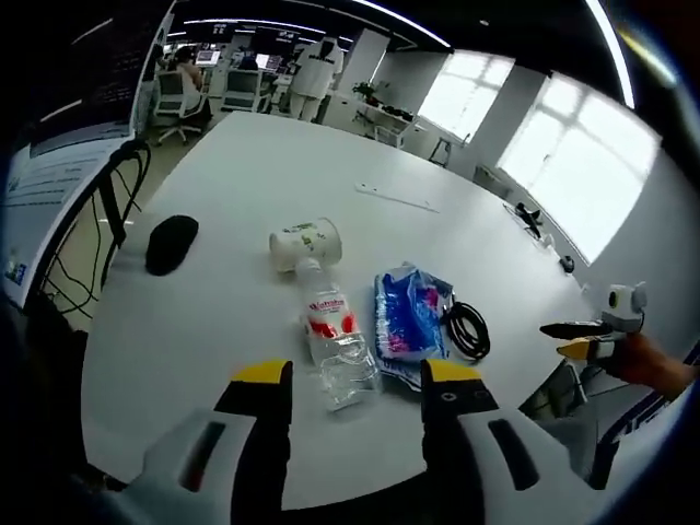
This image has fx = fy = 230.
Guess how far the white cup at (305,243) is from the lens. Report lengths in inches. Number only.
11.1

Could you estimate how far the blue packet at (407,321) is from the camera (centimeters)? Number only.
28.8

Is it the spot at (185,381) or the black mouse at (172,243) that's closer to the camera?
spot at (185,381)

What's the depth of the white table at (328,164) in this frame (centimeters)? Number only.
61.1

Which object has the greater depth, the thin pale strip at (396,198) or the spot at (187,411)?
thin pale strip at (396,198)

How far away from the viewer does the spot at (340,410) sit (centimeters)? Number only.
20.5

